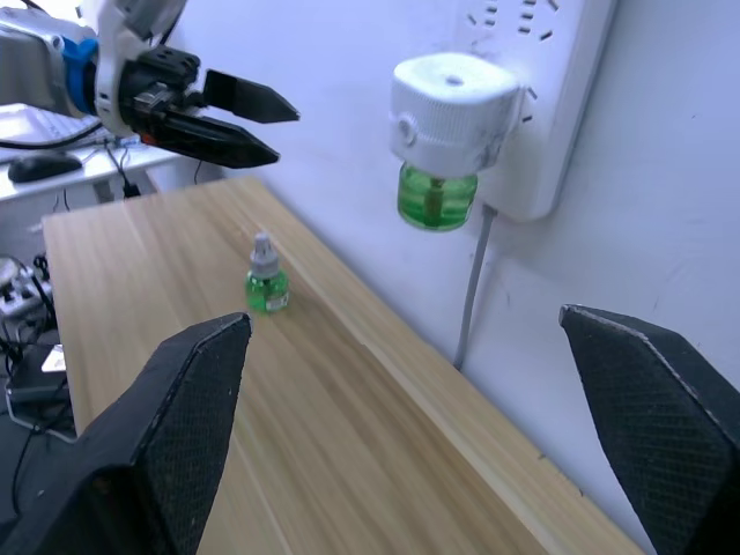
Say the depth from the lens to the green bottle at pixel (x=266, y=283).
439mm
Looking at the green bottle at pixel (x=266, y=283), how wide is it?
34mm
